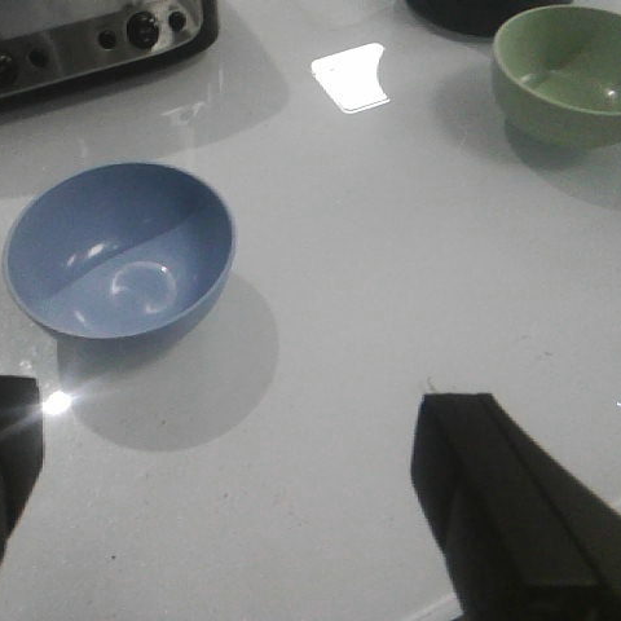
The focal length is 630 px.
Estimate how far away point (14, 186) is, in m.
0.48
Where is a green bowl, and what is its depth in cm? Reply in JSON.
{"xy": [571, 65], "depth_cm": 53.1}
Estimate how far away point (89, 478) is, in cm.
34.4
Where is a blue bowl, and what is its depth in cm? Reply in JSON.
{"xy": [119, 252], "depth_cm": 42.7}
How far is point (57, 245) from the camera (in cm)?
40.9
